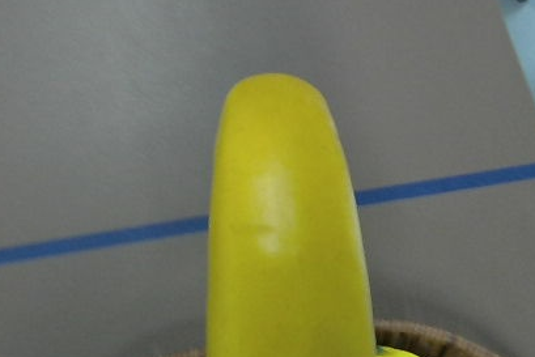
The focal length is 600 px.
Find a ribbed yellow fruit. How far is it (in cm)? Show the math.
Pixel: (291, 315)
Endpoints: (209, 260), (364, 260)
Size in the image = 364 - 209 = 155 px
Real size ~ 3.6 cm
Depth = focal length * real size / size in the image = 600 * 3.6 / 155 = 13.9 cm
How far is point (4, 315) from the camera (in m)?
0.37
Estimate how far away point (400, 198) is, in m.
0.39
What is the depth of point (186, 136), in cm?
40.9
